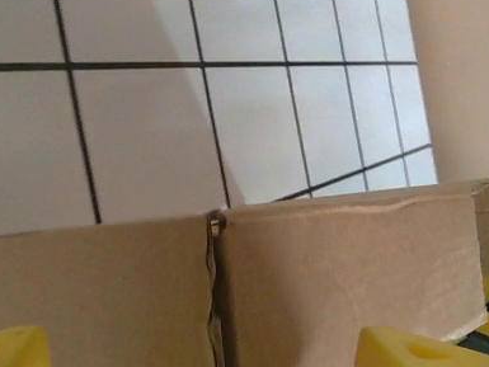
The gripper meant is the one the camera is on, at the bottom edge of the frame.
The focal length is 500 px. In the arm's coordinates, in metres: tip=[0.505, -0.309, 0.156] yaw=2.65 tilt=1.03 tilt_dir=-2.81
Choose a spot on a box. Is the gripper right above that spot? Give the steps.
Box: pixel (202, 332)
Spot straight below the gripper: (200, 349)
Error right in the picture ≈ -0.012 m
Error up in the picture ≈ 0.005 m
Picture right, in the arm's axes = (cos(yaw), sin(yaw)) = (cos(2.65), sin(2.65)) = (-0.882, 0.472)
Picture up, in the arm's axes = (-sin(yaw), cos(yaw)) = (-0.472, -0.882)
Move = error right × picture right + error up × picture up = -0.012 × (-0.882, 0.472) + 0.005 × (-0.472, -0.882) = (0.008, -0.010) m
Goal = tip + move = (0.505, -0.309) + (0.008, -0.010) = (0.513, -0.319) m
Distance to move = √(0.008² + (-0.010)²) = 0.013 m
Lined up (within 0.02 m)? 0.013 < 0.02, so yes
